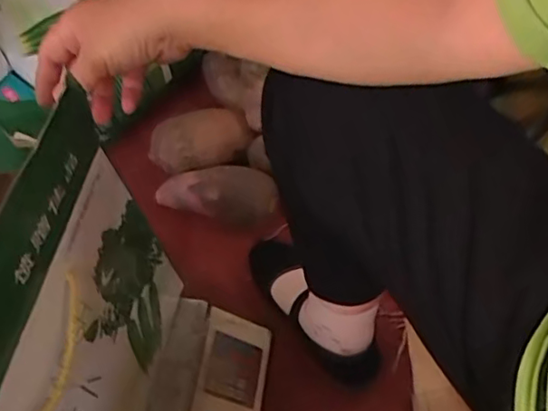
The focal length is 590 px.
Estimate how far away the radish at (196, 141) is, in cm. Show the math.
Edges: (149, 156), (256, 133)
Physical span: about 15.8 cm
Span in pixels = sqrt((256 - 149)^2 + (156 - 133)^2) = 109 px
Distance = focal length * physical span / span in pixels = 590 * 15.8 / 109 = 85.5 cm
